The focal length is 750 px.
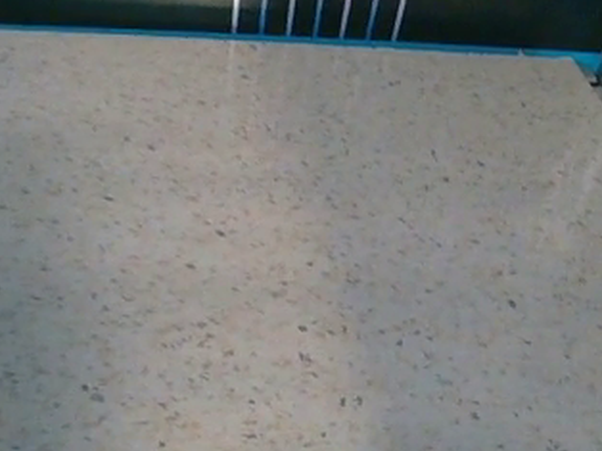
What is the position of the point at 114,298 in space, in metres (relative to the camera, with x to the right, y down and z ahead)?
(-0.080, 0.031, 0.314)

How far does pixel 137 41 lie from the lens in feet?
1.561

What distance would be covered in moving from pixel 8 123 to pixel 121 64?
8.6 cm

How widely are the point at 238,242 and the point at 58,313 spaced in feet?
0.297

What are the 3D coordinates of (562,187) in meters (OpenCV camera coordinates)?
(0.140, -0.019, 0.422)

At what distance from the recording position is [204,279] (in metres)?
0.330

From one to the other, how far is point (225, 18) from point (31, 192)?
0.211 meters

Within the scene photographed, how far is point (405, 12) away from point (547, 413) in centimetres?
31.6

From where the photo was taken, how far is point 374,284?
0.343 m

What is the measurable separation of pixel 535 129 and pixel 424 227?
126mm

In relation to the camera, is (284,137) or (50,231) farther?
(284,137)

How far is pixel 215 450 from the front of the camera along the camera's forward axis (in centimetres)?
26.5

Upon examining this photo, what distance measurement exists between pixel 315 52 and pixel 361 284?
0.204m

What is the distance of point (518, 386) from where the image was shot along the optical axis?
0.310 meters

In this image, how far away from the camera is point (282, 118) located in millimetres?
434

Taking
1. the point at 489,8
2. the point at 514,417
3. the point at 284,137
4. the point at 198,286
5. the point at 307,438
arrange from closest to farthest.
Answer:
the point at 307,438 → the point at 514,417 → the point at 198,286 → the point at 284,137 → the point at 489,8

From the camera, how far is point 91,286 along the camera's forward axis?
316 millimetres

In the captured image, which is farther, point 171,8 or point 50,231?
point 171,8

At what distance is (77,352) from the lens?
0.289m

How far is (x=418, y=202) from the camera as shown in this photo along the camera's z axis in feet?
1.291

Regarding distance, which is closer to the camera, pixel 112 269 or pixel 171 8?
pixel 112 269

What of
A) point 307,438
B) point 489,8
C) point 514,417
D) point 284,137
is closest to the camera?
point 307,438

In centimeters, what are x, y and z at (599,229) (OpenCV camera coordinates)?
(15.1, 0.3, 39.8)
